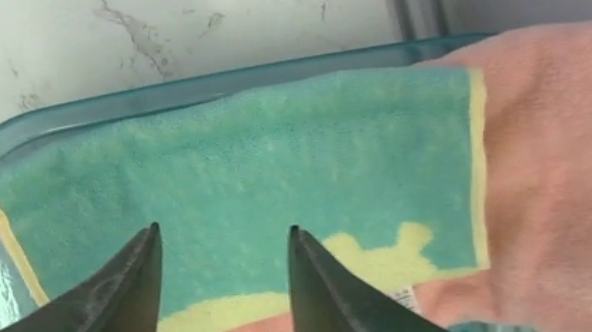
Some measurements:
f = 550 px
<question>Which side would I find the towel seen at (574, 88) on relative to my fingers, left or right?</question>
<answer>right</answer>
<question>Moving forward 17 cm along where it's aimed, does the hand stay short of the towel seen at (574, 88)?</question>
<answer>No</answer>
